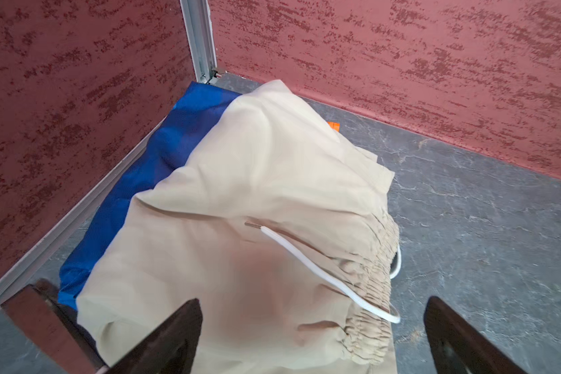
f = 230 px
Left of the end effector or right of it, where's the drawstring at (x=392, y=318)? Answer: right
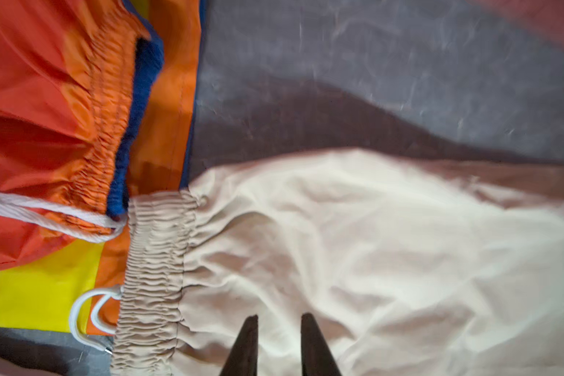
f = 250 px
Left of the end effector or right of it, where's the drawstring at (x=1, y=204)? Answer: left
